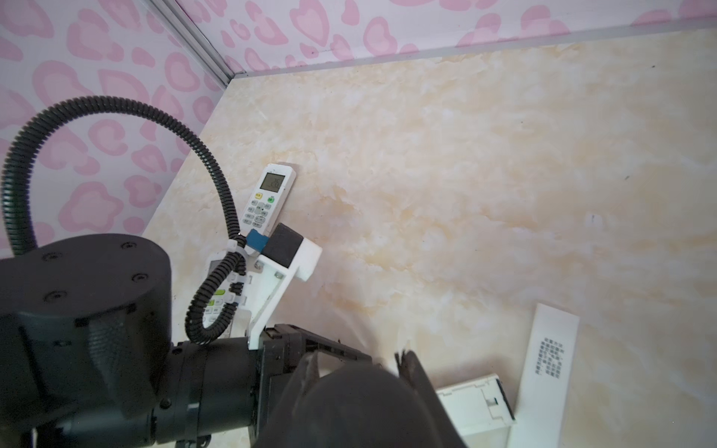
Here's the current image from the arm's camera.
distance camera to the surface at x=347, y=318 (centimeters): 27
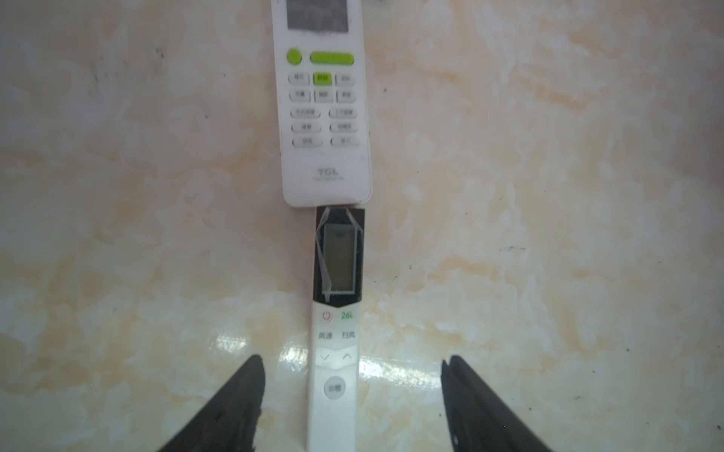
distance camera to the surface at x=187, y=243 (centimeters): 15
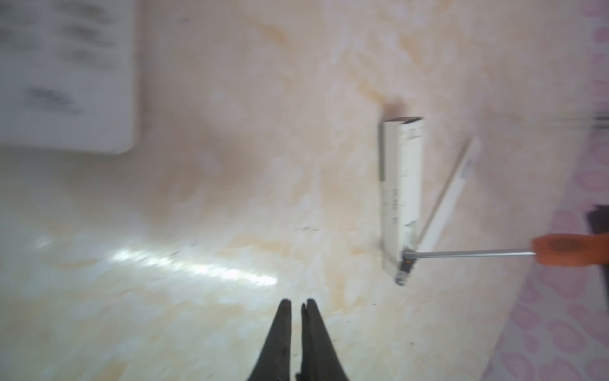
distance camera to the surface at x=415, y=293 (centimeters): 28
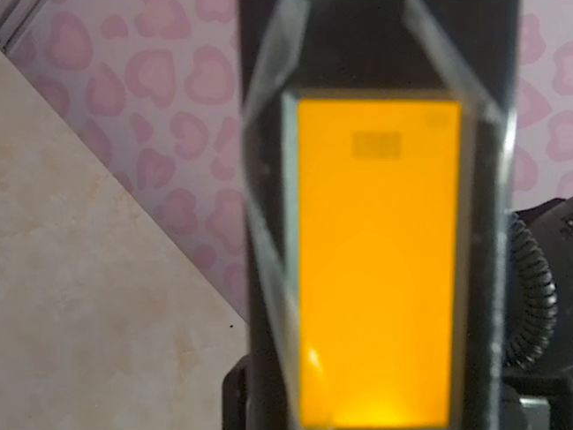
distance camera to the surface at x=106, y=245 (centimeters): 69
